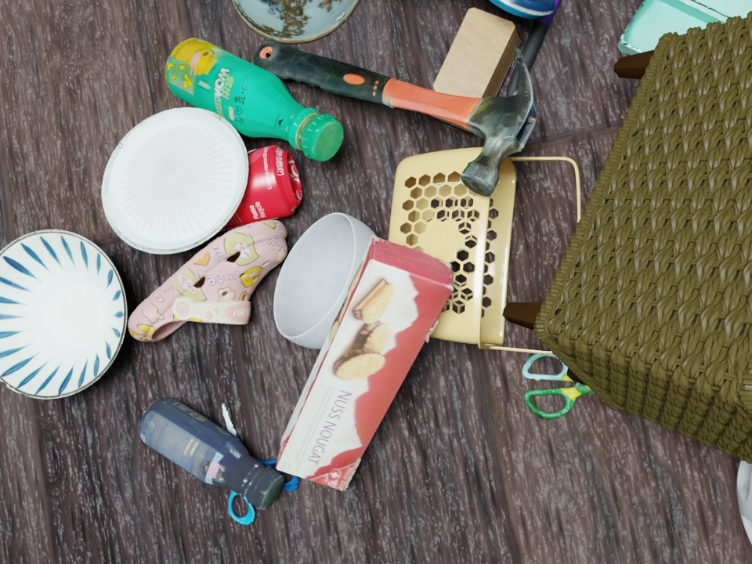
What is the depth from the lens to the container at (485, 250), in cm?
67.5
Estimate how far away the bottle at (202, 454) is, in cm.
73.7
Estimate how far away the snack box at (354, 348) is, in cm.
65.2
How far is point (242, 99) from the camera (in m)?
0.70
